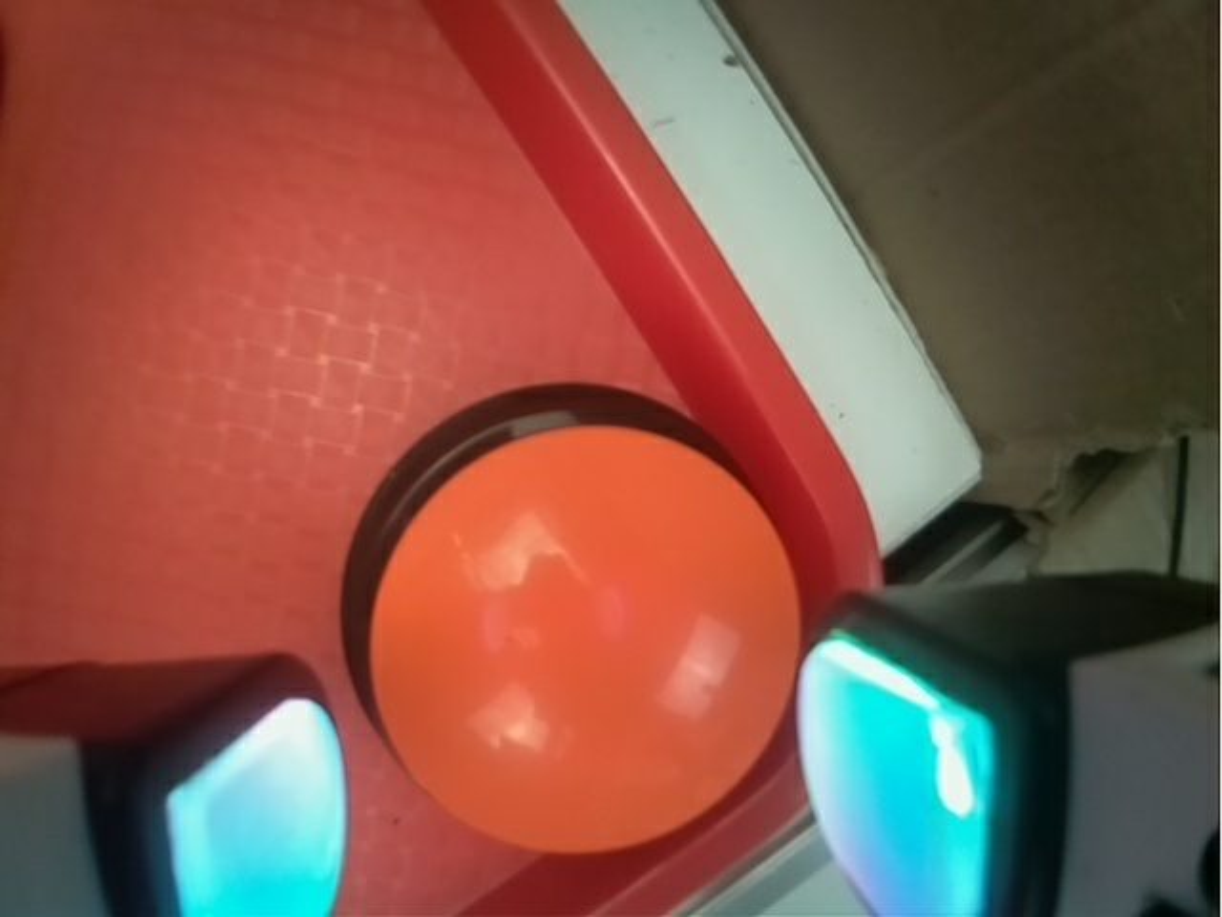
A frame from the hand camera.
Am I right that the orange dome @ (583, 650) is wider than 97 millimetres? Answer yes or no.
no
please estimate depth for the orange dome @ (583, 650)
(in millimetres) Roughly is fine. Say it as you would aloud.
ninety-eight millimetres
